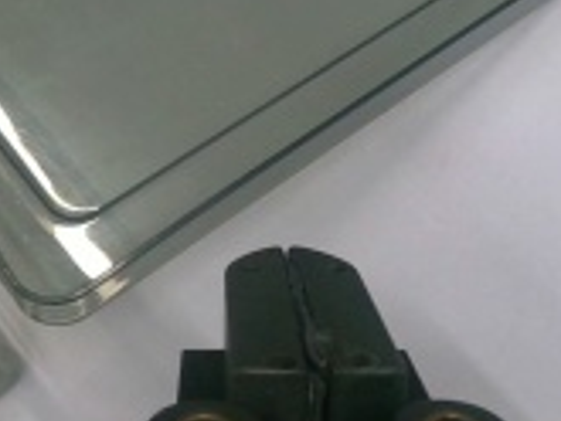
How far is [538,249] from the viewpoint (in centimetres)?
14.5

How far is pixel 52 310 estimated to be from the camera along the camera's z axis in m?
0.13

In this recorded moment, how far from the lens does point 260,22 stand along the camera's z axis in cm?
15.8

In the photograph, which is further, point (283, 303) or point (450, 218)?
point (450, 218)

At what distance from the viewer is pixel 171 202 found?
0.467 feet

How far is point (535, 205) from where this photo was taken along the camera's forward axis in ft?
0.49

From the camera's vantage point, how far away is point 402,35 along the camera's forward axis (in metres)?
0.16

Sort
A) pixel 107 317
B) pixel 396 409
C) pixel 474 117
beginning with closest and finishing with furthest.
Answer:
pixel 396 409
pixel 107 317
pixel 474 117

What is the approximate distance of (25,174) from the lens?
14.1 centimetres

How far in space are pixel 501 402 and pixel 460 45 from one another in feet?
0.24

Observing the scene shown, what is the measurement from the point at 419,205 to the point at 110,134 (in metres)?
0.06

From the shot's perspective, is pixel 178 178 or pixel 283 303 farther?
pixel 178 178

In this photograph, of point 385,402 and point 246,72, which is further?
point 246,72

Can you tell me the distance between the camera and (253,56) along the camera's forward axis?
6.10 inches

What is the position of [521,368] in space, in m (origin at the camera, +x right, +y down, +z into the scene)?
(0.044, 0.029, 0.136)

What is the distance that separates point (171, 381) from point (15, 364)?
2.9cm

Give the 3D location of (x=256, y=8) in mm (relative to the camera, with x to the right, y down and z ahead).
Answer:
(-5, -42, 159)

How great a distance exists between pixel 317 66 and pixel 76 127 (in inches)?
2.00

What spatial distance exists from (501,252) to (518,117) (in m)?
0.03

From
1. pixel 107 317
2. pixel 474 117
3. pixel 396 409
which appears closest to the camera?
pixel 396 409

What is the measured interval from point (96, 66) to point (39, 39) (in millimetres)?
14

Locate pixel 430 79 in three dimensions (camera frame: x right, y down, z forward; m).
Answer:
(0.030, -0.026, 0.156)

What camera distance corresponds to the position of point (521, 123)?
155 millimetres
